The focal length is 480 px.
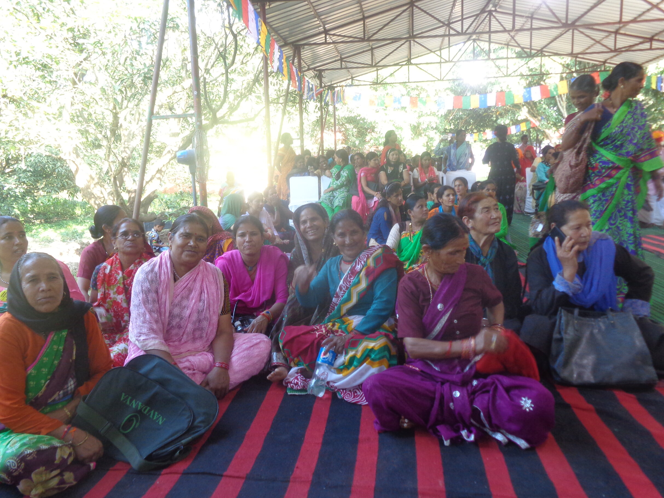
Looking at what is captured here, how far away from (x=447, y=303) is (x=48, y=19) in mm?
7274

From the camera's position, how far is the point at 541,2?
418 inches

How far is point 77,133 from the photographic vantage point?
27.1 ft

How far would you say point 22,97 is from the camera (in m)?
6.97

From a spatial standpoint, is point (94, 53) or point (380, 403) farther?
point (94, 53)

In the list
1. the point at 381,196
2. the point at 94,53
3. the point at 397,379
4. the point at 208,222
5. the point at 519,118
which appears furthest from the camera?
the point at 519,118

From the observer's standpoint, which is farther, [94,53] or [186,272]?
[94,53]

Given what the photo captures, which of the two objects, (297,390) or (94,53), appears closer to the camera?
(297,390)

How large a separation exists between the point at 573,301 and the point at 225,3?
24.5 feet

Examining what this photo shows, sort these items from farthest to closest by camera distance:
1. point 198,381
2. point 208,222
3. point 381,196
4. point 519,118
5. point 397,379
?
point 519,118 → point 381,196 → point 208,222 → point 198,381 → point 397,379

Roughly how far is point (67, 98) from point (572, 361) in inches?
320

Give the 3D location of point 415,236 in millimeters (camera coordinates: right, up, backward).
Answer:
(656, 100, -3768)

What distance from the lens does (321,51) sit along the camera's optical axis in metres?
10.8

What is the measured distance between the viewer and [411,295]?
2.18 m

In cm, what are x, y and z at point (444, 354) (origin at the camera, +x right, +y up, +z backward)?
(49, -46, -208)

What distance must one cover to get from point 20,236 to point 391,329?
216 centimetres

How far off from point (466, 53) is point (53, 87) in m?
14.6

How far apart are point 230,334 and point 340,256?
0.78m

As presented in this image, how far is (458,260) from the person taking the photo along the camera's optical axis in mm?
2107

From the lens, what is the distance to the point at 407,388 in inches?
81.1

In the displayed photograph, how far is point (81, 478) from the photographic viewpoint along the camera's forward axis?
6.19ft

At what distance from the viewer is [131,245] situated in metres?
2.92

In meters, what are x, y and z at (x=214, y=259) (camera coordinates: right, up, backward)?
(-0.94, -0.09, -3.83)
